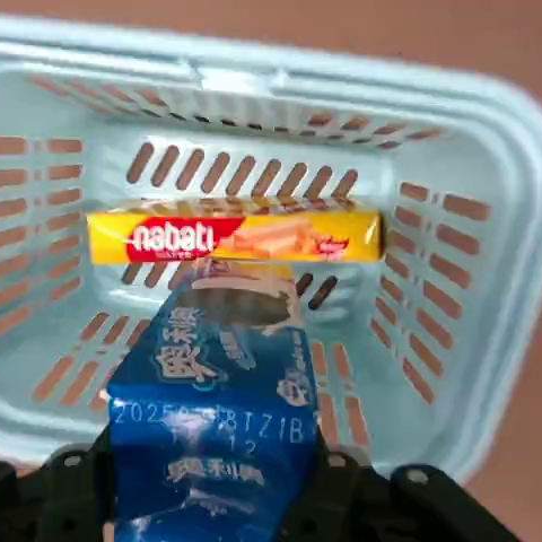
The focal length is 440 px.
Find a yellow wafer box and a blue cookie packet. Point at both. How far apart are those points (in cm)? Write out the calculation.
Yellow wafer box: at (232, 236), depth ≈ 29.8 cm
Blue cookie packet: at (212, 440), depth ≈ 11.3 cm
Gap across the image ≈ 7.0 cm
Depth gap = 29.8 - 11.3 = 18.5 cm
Straight-line distance = sqrt(gap across the image^2 + depth gap^2) = sqrt(7.0^2 + 18.5^2) = 19.8 cm
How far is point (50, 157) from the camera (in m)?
0.313
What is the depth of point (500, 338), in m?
0.218
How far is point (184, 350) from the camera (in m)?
0.133
